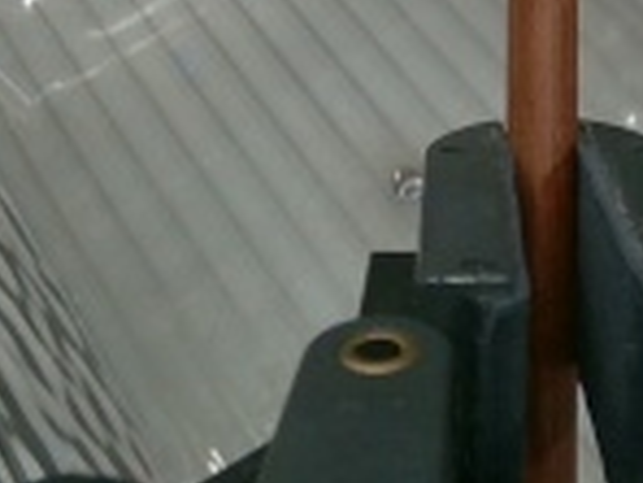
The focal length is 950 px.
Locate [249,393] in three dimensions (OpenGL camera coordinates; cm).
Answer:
(-1.4, -3.0, -20.0)

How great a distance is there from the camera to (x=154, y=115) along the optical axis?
230 mm

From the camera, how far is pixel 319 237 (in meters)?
0.21

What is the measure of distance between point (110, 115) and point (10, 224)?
3.4 centimetres

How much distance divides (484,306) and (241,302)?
13.9cm

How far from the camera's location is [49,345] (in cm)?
18.6

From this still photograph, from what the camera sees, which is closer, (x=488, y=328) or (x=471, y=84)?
(x=488, y=328)

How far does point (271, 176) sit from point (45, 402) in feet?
0.27

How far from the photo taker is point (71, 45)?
241mm

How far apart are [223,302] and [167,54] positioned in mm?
67

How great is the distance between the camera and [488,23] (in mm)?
223

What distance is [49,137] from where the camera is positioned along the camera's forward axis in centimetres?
23.1

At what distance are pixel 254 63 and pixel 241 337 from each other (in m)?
0.07

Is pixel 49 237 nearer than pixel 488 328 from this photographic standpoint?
No

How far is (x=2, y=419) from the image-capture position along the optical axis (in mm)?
135

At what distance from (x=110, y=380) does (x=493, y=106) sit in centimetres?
10.1

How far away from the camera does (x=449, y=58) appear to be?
0.22 m

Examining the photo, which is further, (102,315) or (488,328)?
(102,315)

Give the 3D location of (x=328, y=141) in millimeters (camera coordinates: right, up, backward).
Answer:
(2, 23, -219)

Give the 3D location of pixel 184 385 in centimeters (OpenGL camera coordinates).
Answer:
(-2.7, -2.9, -20.3)

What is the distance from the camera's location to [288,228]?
0.21 m
